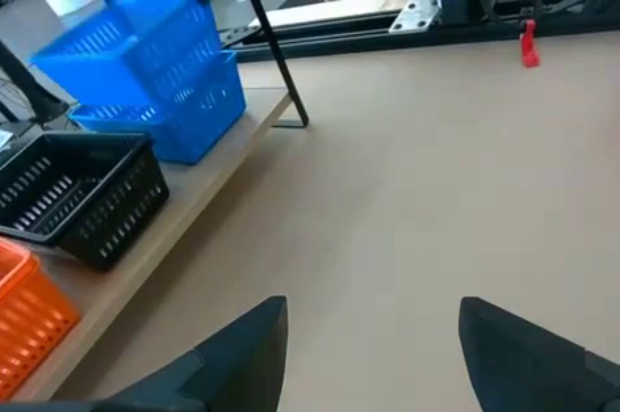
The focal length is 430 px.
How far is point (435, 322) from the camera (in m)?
0.268
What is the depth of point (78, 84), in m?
0.354
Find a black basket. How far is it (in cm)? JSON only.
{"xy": [105, 194], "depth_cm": 30.7}
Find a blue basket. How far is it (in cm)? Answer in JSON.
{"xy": [143, 46], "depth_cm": 32.0}
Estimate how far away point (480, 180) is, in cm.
33.3
